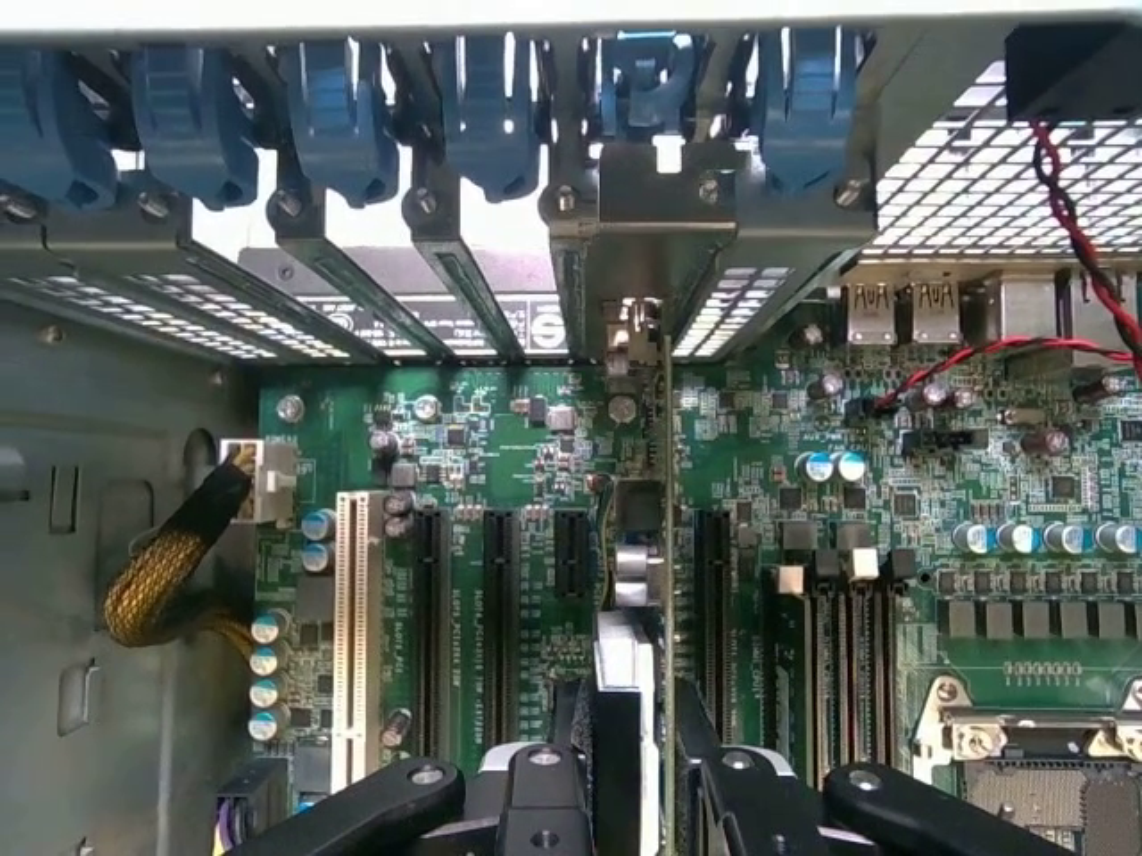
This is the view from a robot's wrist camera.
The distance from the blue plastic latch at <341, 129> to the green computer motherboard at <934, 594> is 0.197 meters.
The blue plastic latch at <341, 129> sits 0.089 meters from the camera.
